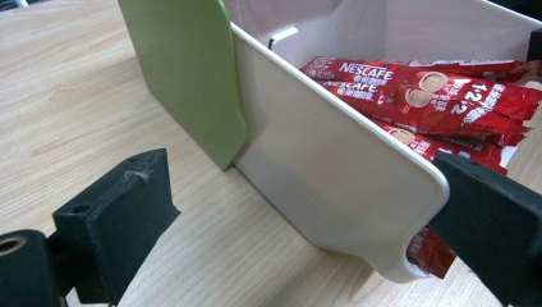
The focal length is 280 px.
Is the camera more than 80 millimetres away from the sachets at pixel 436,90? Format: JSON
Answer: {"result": true}
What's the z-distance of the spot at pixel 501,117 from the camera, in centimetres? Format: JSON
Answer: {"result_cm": 13.3}
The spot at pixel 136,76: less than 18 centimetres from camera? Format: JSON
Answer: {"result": false}
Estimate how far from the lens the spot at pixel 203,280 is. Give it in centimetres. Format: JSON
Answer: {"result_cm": 16.2}
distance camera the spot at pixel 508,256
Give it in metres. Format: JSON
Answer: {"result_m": 0.061}
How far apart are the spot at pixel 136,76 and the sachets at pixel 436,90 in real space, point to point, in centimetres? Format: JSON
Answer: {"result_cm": 25.7}
